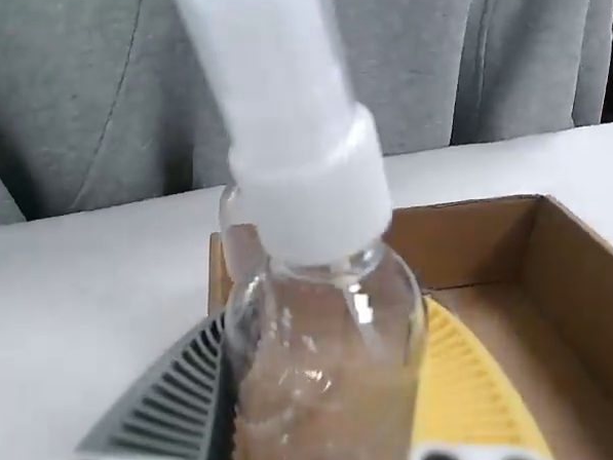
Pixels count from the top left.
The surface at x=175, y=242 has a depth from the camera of 34.0 cm.
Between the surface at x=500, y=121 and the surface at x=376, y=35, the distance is 15.5 cm.
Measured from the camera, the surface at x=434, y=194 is 37.5 cm away.
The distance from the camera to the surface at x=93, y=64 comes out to 31.0 cm.
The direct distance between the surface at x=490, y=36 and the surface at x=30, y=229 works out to 38.6 cm.
